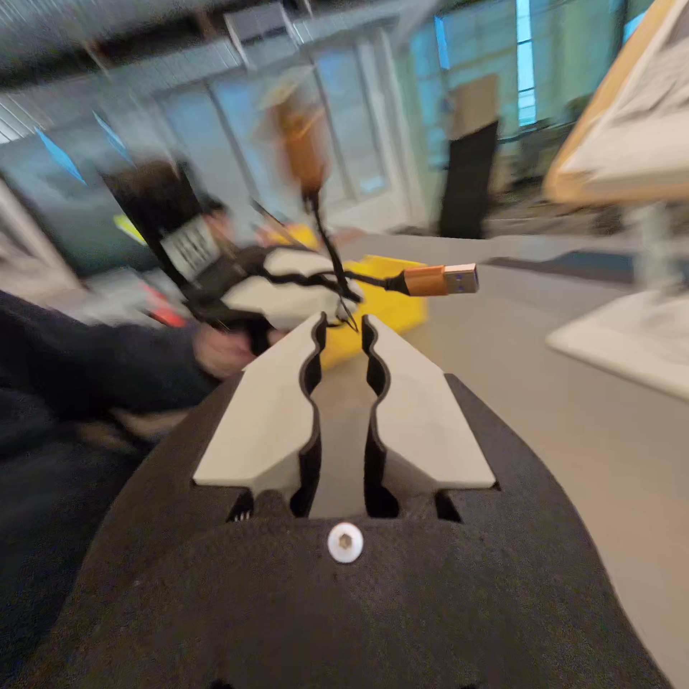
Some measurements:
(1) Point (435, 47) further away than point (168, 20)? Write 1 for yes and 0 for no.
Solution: 1
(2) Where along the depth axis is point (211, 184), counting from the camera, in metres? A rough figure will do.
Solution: About 4.5 m.
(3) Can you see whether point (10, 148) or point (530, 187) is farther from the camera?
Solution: Point (530, 187) is farther.
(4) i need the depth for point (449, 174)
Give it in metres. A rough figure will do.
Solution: About 1.4 m from the camera.
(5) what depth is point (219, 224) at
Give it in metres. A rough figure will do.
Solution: About 3.6 m.
